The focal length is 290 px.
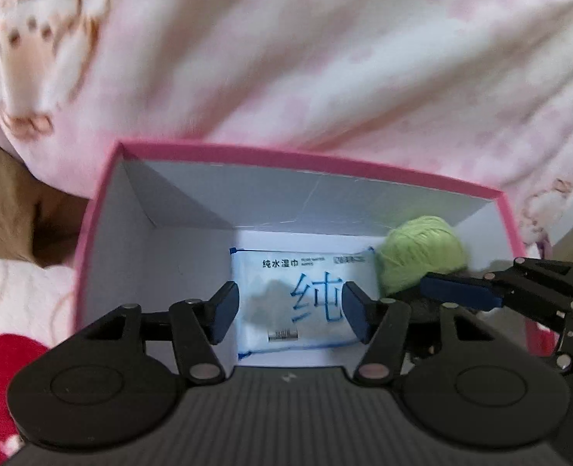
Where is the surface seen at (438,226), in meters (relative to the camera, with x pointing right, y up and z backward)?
(0.117, 0.004, -0.201)

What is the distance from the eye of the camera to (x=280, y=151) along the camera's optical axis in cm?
15.6

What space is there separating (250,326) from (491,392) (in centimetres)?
17.6

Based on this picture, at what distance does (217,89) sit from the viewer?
0.478 ft

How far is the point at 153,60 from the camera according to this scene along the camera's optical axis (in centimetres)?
12.0

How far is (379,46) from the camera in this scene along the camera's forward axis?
134mm

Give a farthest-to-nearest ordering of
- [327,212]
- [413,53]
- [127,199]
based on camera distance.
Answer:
[327,212]
[127,199]
[413,53]

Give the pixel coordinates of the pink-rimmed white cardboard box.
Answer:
[103,229]

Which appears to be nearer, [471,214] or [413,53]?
[413,53]

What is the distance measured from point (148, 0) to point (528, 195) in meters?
0.355

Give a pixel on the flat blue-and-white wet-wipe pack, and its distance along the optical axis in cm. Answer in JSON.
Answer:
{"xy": [304, 303], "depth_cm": 21.1}

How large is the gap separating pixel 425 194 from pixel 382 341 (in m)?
0.154

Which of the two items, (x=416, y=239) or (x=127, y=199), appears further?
(x=416, y=239)

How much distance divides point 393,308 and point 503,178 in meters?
0.205

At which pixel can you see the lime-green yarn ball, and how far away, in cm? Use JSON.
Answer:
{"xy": [420, 253], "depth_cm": 19.2}

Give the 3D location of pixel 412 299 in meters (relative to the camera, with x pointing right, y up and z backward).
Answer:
(0.088, -0.047, -0.184)

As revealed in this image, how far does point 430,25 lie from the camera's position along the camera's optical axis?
0.121m

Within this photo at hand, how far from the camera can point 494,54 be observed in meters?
0.132

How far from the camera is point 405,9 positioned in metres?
0.117

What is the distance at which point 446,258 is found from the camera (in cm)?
19.1
